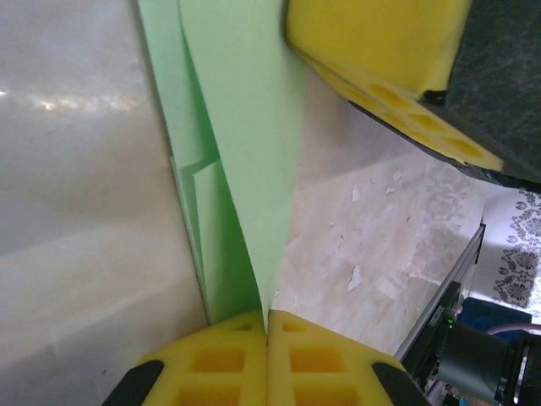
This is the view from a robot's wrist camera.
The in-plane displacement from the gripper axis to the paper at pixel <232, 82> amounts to 0.3 in to the left and 2.5 in up.
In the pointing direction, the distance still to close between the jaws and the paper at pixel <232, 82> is 0.2 in.
